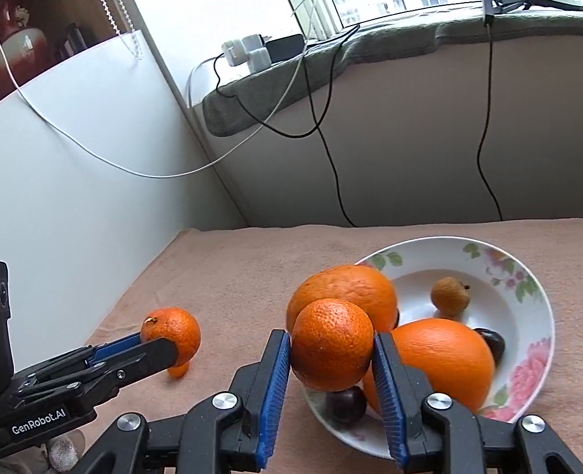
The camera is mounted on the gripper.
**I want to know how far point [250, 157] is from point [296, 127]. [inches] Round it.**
My estimate is 5 in.

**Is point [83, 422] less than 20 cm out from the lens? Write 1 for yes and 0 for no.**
1

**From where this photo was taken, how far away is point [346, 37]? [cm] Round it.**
37 cm, roughly.

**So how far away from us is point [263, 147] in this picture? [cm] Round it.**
That's 54 cm.

